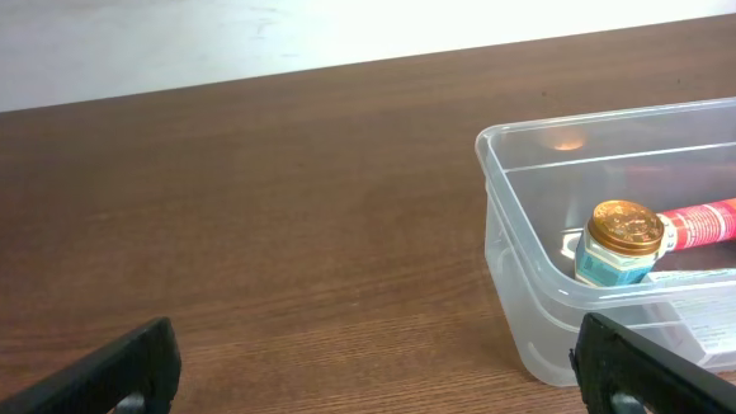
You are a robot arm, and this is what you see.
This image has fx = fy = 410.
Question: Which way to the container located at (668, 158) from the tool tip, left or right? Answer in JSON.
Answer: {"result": "right"}

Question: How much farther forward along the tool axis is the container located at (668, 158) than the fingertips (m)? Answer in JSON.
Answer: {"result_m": 0.188}

